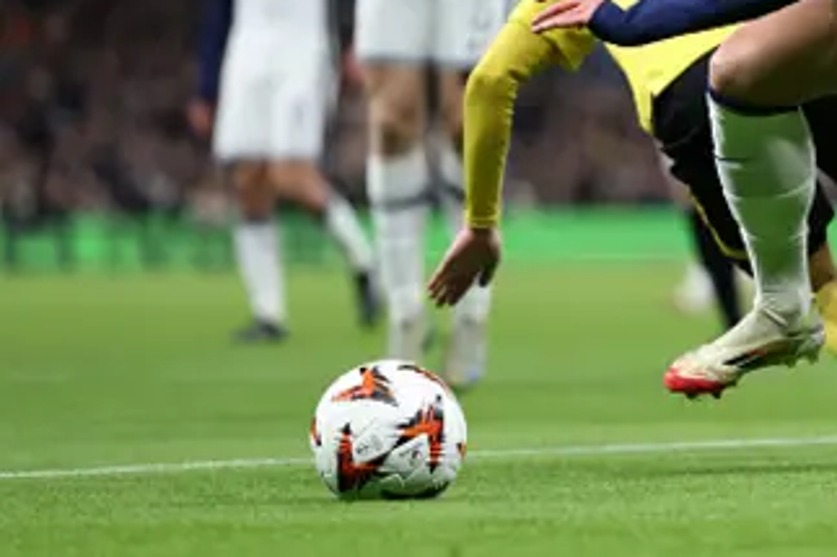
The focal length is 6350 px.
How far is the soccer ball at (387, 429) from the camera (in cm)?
1274.2
